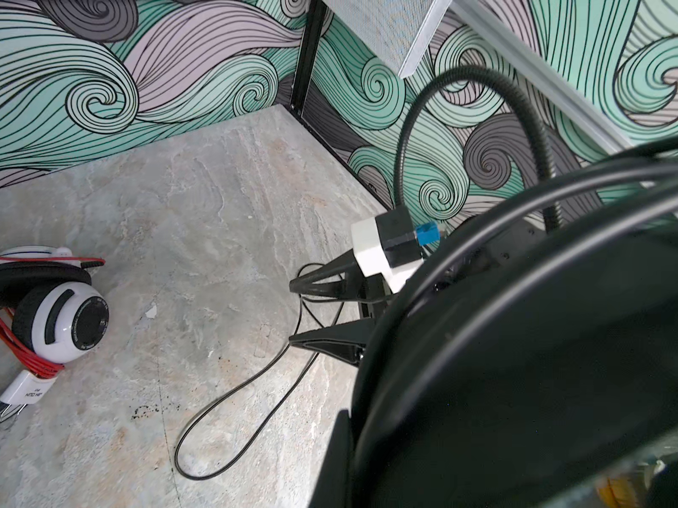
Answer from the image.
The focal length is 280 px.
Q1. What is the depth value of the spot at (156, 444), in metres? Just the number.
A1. 0.404

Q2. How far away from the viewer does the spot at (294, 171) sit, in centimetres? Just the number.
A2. 73.8

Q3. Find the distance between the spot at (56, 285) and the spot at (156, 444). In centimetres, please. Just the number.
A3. 23.5

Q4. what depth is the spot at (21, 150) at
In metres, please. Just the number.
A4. 0.512

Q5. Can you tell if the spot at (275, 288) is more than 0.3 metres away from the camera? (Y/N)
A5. Y

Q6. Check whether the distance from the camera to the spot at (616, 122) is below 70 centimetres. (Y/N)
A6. Y

